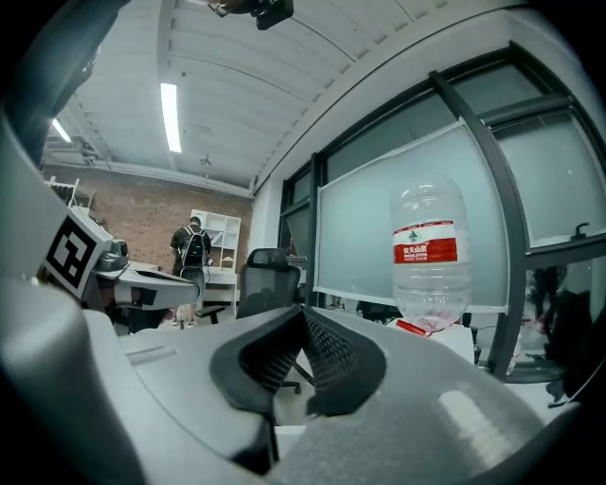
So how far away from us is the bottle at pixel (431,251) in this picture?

~0.27 m.

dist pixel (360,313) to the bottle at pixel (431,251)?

~1.10 m.

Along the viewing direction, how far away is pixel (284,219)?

~2.34 m.

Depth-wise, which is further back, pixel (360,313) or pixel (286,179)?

Pixel (286,179).

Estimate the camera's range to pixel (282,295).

~1.03 m.

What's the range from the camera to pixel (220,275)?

~2.21 m.

